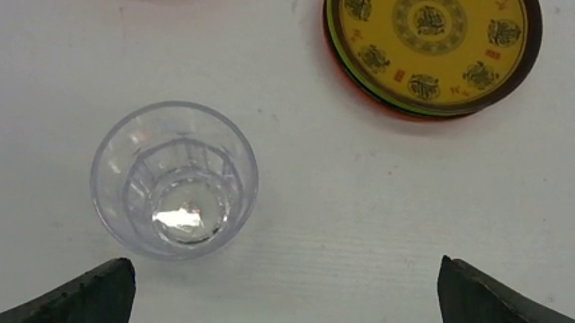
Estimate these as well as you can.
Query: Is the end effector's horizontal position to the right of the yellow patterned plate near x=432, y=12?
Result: no
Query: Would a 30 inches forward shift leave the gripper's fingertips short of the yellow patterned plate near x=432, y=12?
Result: no
